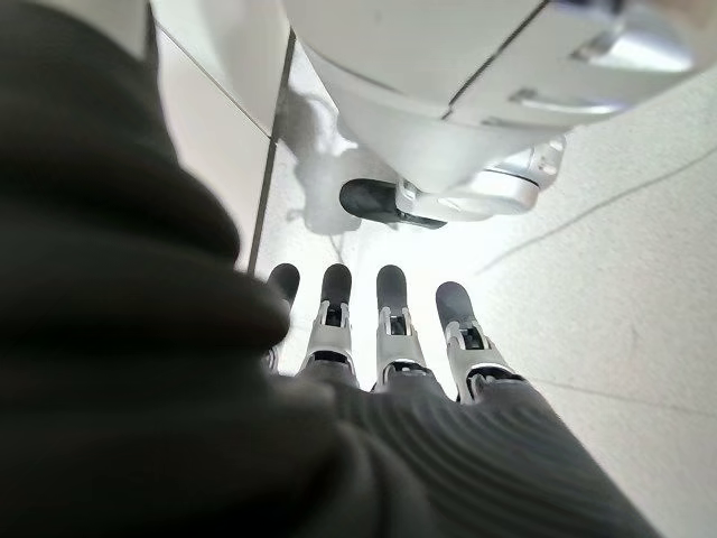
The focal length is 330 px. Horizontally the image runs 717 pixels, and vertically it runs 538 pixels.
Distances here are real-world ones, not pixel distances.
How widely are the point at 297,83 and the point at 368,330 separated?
0.429 m

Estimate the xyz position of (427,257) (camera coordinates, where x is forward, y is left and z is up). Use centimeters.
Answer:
(53.9, -15.8, 2.5)

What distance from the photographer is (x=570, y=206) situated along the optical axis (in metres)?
0.518

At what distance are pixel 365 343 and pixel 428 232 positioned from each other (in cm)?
20.8

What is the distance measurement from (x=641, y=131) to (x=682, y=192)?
114 mm

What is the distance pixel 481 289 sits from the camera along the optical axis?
531 millimetres

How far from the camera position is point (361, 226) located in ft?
1.812

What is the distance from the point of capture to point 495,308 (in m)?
0.530

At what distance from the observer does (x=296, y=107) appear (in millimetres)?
562

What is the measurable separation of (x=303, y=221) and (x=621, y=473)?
65.8 centimetres

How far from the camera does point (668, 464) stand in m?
0.524

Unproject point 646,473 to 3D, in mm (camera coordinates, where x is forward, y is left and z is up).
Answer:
(526, -513, -325)

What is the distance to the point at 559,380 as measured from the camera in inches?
20.90

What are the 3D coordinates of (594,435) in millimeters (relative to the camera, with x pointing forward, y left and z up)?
(530, -423, -260)

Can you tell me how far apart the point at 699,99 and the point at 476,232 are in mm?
408

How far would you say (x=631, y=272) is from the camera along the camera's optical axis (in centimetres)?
51.7

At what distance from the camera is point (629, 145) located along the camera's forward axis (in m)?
0.511

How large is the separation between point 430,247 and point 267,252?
10.62 inches
